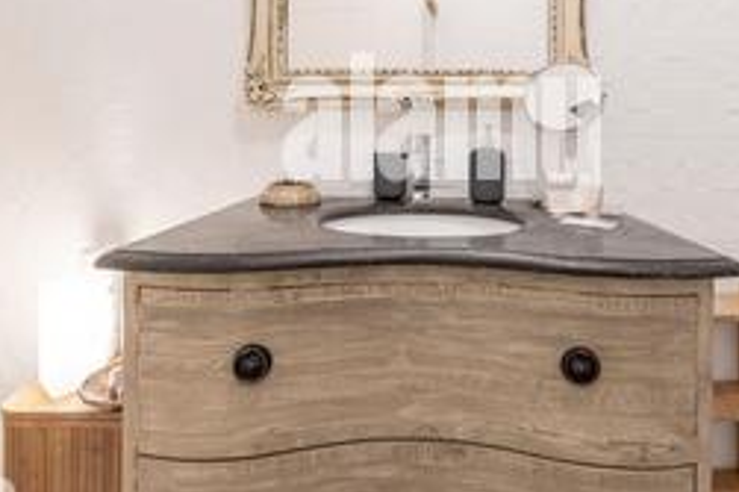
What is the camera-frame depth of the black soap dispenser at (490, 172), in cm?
174.9
